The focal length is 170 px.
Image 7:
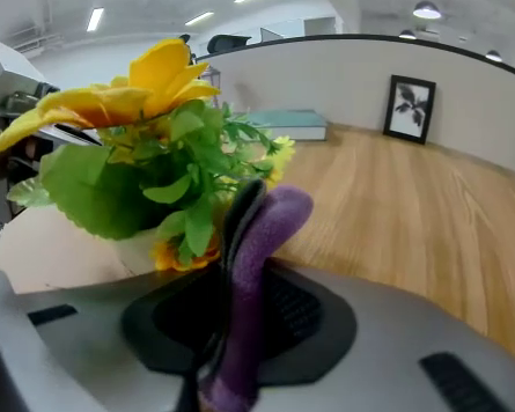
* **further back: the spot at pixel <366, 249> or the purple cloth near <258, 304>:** the spot at pixel <366, 249>
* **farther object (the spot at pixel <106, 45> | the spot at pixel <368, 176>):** the spot at pixel <106, 45>
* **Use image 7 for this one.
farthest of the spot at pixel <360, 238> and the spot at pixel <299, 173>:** the spot at pixel <299, 173>
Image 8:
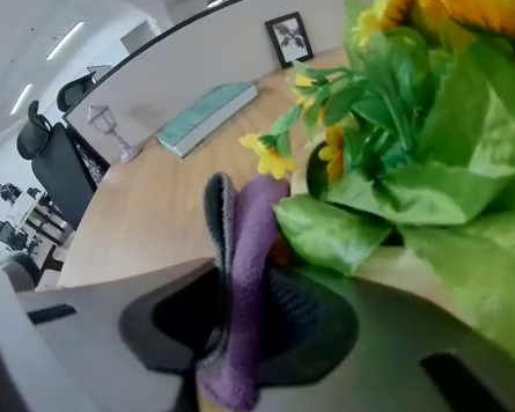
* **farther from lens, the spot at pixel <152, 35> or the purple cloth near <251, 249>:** the spot at pixel <152, 35>
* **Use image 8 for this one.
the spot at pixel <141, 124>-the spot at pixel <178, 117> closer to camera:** the spot at pixel <178, 117>
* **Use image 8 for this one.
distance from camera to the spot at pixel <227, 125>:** 32.0 centimetres
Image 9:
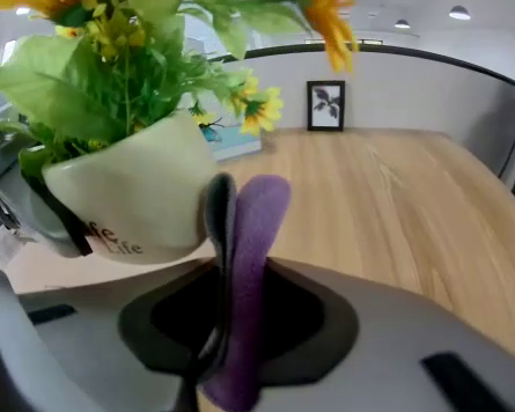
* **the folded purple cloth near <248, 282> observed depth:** 8.9 centimetres
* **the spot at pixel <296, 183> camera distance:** 33.3 centimetres
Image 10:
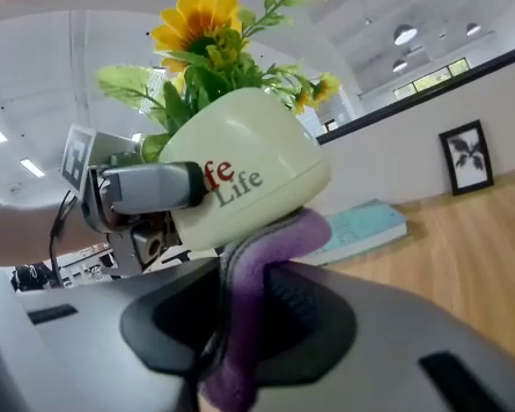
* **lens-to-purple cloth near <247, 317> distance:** 10.4 centimetres
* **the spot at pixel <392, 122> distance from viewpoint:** 35.6 centimetres
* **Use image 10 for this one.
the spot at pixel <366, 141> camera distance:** 41.8 centimetres
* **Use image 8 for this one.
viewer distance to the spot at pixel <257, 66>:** 42.4 centimetres
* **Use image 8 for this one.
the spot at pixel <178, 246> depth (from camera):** 19.3 centimetres
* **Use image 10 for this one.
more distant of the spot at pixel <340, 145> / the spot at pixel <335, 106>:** the spot at pixel <335, 106>
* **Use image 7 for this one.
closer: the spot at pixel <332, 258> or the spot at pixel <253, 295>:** the spot at pixel <253, 295>
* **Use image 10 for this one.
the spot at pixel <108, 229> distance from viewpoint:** 12.3 centimetres
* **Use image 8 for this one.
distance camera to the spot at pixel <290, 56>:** 40.2 centimetres
